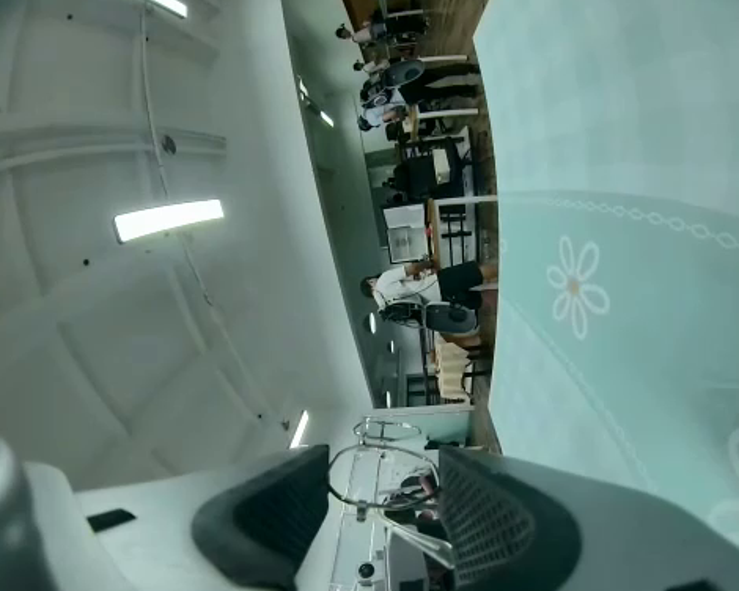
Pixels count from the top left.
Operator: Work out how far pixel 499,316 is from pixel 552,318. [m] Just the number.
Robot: 0.305
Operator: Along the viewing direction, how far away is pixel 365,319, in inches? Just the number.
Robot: 214.6
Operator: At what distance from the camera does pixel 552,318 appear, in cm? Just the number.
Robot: 35.5
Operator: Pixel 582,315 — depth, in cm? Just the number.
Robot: 27.2
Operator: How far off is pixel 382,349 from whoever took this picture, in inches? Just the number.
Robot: 217.6
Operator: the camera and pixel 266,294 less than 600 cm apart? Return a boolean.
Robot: true
